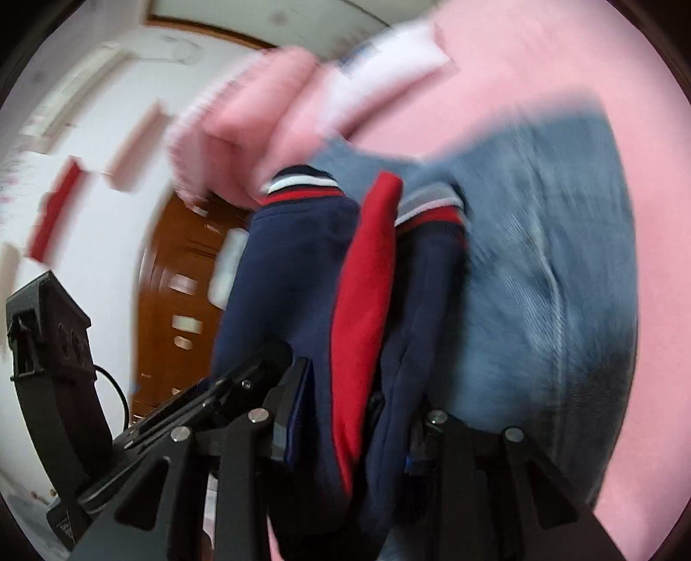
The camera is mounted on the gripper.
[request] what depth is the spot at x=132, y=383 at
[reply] 67.6 centimeters
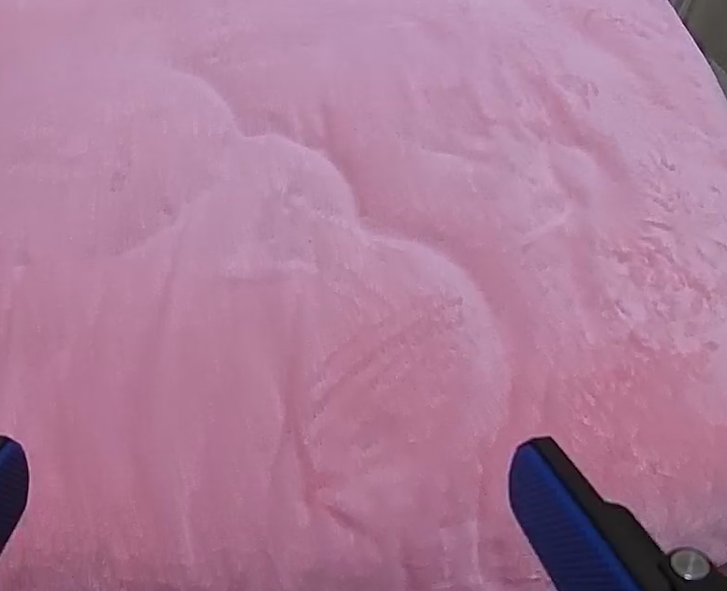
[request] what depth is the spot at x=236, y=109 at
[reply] 52.3 centimeters
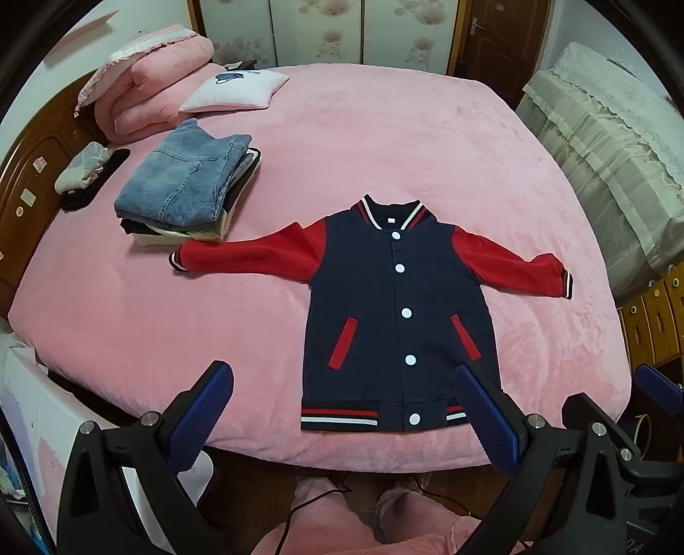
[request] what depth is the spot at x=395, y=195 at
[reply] 52.7 centimeters
